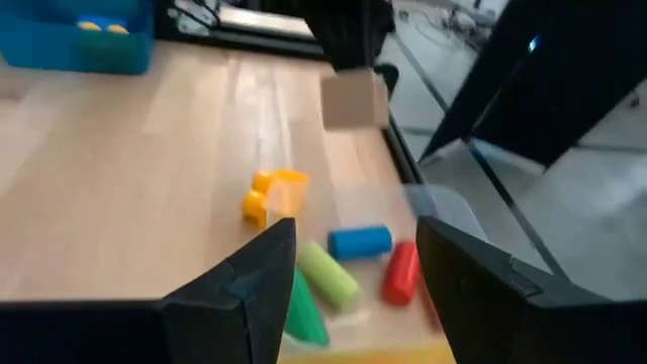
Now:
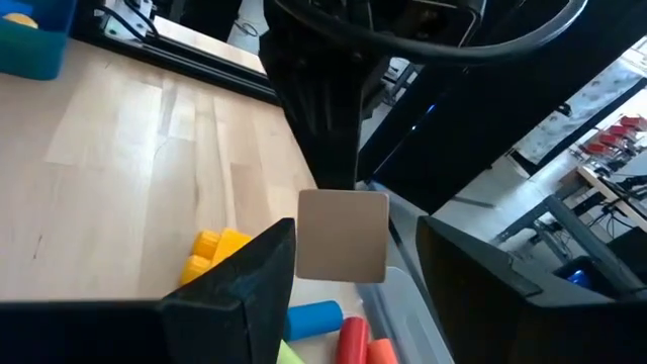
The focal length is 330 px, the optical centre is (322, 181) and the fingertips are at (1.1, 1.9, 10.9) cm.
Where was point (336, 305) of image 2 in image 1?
[386, 232]
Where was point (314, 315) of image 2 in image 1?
[362, 239]
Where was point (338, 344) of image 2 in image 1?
[388, 267]
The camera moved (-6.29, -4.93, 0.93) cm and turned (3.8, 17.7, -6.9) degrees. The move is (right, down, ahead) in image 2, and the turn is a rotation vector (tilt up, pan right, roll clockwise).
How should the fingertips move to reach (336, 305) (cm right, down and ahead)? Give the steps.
In image 1: (386, 232)
Lens distortion: small
With the camera's turn undone = (386, 232) rotated by (-3.8, -17.7, 6.9) degrees = (275, 255)
Parallax in x = 275 - 336 = -61 px
Pixels from centre = 275 - 322 = -47 px
Depth = (focal length * move right - pixels from centre * move ahead) / parallax = (330 * (-6.29) - (-47) * 0.93) / (-61) = (-2075.7 - (-43.71)) / (-61) = -2031.99 / (-61) = 33.3 cm
Right of the camera: about 1.3 cm
Down from the camera: about 12.7 cm
Offset = (right, down, depth) - fingertips = (1.3, 12.7, 33.3) - (1.1, 1.9, 10.9) = (0.2, 10.8, 22.4) cm
Between the fingers? no
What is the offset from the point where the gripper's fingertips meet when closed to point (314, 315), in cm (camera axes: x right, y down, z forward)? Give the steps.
In image 1: (362, 239)
Lens distortion: small
With the camera's turn undone = (362, 239) rotated by (-3.8, -17.7, 6.9) degrees = (250, 261)
Parallax in x = 250 - 314 = -64 px
Pixels from centre = 250 - 322 = -72 px
Depth = (focal length * move right - pixels from centre * move ahead) / parallax = (330 * (-6.29) - (-72) * 0.93) / (-64) = (-2075.7 - (-66.96)) / (-64) = -2008.74 / (-64) = 31.4 cm
Right of the camera: about -0.8 cm
Down from the camera: about 12.9 cm
Offset = (right, down, depth) - fingertips = (-0.8, 12.9, 31.4) - (1.1, 1.9, 10.9) = (-1.9, 11.0, 20.5) cm
Between the fingers? no
